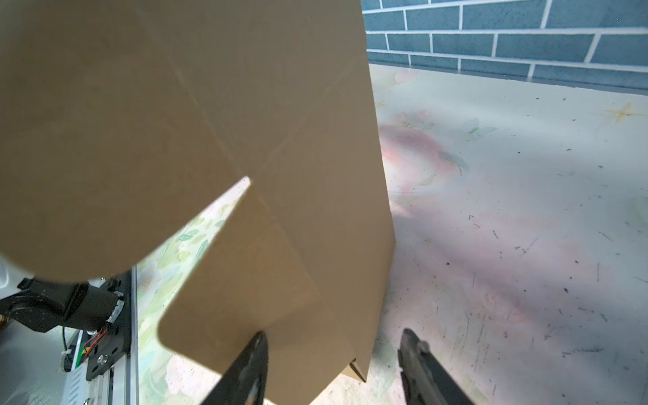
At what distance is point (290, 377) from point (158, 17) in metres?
0.145

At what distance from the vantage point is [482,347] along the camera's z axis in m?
0.205

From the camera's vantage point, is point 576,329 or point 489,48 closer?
point 576,329

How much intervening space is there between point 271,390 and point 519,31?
53.6 cm

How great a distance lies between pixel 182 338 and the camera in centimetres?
7.2

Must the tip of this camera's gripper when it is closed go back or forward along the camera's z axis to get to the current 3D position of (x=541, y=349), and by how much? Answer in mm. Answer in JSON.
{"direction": "forward", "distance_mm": 96}

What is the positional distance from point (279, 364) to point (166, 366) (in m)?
0.322

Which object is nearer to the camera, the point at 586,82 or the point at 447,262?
the point at 447,262

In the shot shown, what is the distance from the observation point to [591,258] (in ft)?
0.694

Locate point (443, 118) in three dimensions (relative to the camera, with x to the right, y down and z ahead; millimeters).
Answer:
(198, -145, 385)

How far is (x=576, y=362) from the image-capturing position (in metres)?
0.179

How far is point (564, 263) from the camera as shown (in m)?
0.217

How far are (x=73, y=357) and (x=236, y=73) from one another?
1.968ft

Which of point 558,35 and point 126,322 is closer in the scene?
point 558,35

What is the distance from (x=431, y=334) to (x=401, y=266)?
0.072 meters

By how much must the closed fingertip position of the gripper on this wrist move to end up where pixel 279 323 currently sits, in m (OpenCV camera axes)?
(-0.022, -0.002, 0.009)

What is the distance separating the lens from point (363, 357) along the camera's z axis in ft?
0.649

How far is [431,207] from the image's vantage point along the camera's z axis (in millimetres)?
302

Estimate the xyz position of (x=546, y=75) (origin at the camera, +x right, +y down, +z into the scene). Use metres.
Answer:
(0.353, -0.203, 0.365)

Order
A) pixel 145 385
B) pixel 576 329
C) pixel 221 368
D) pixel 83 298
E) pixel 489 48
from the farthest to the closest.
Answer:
pixel 489 48
pixel 83 298
pixel 145 385
pixel 576 329
pixel 221 368

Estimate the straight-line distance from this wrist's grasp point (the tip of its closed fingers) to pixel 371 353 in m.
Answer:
0.150

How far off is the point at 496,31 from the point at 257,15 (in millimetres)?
485

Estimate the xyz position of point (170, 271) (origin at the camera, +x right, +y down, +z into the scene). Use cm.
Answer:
(-30.0, 11.0, 43.5)

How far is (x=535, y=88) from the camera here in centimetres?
34.6

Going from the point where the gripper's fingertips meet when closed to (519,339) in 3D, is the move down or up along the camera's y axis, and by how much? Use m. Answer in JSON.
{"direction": "down", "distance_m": 0.055}

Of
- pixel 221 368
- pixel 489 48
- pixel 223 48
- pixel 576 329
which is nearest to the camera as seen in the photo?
pixel 223 48

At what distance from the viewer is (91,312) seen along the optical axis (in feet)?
1.239
